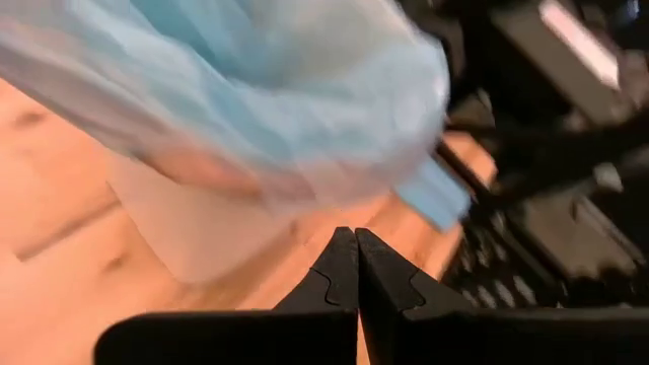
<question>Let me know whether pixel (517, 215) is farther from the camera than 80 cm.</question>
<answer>No.</answer>
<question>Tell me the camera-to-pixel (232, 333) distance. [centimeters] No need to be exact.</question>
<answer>3 cm.</answer>
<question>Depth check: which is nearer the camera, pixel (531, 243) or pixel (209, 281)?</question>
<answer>Pixel (209, 281).</answer>
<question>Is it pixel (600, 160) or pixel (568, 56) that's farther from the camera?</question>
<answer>Pixel (568, 56).</answer>
